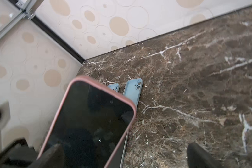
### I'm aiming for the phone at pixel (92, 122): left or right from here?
Left

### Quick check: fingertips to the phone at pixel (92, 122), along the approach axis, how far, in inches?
Approximately 1.5in

